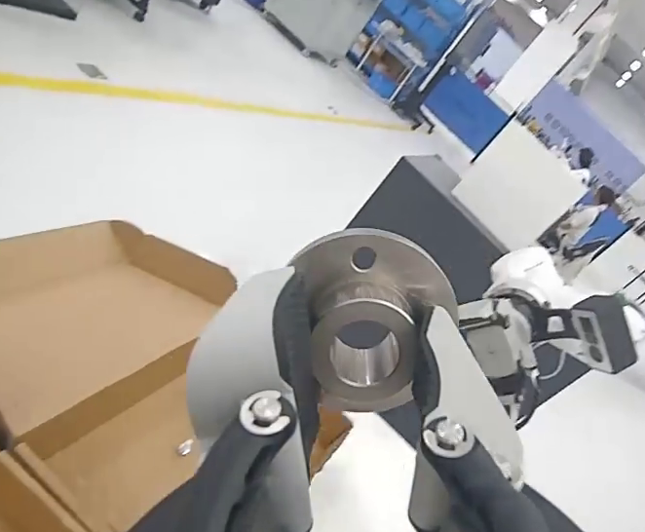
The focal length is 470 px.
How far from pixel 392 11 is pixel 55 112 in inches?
197.05

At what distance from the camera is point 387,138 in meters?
5.507

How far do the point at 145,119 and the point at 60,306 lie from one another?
2.224 metres

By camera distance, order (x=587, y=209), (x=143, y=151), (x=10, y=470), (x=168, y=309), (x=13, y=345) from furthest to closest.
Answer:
(x=587, y=209) → (x=143, y=151) → (x=168, y=309) → (x=13, y=345) → (x=10, y=470)

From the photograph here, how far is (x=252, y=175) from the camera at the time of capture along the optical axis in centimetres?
284.0

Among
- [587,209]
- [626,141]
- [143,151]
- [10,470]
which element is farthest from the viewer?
[626,141]

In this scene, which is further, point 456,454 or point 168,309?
point 168,309

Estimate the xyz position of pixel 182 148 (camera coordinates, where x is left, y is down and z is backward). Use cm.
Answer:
(73.3, -61.2, -257.1)

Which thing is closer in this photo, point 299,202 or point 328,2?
point 299,202

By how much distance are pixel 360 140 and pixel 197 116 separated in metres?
2.155

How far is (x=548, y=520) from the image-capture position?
7.3 cm

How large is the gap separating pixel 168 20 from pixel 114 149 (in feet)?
7.246

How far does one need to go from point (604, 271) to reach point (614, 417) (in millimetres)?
2345

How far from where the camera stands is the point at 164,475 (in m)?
0.478

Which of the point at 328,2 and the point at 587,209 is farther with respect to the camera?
the point at 328,2

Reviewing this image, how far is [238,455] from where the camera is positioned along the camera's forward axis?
8.1 cm

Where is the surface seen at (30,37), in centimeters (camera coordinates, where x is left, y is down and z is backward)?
(143.4, -112.0, -243.6)

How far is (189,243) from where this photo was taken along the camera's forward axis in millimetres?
2040

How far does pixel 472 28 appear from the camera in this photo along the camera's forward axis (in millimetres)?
6003

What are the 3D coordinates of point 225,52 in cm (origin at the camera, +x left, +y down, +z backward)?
(81.3, -179.6, -416.2)

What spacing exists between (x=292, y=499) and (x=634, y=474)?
3.925 m

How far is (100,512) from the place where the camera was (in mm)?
420

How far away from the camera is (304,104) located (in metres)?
4.448
